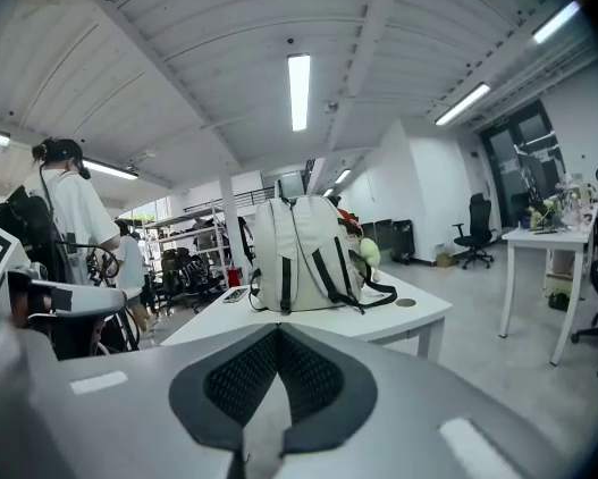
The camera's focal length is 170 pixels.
depth of the surface at column 255, row 314: 0.53 meters
which farther the surface at column 221, row 269 or the surface at column 404, row 304: the surface at column 221, row 269
estimated depth of the surface at column 419, row 178: 2.69 meters
Euclidean the surface at column 404, row 304–the surface at column 213, row 259: 3.39 meters
depth of the surface at column 412, row 224: 3.14 meters
the surface at column 213, row 259 camera depth: 3.15 meters
the surface at column 320, row 116 distance to camera: 2.51 meters
